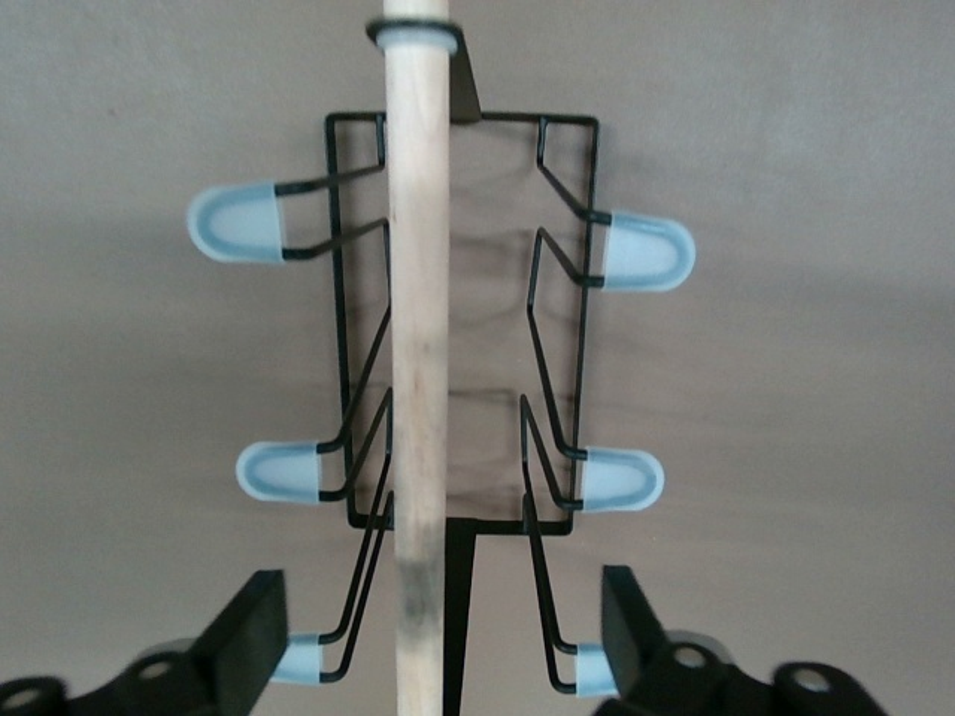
In the picture, is the light wooden rod handle at column 420, row 375 further left or further right than the grey-tipped pegs at column 233, row 223?
=> right
To move away from the grey-tipped pegs at column 233, row 223, should the gripper go up or down in the image?
=> down
Ignoring horizontal offset, is the light wooden rod handle at column 420, row 375 down or up from the grey-tipped pegs at column 233, row 223 in the frame?
=> down
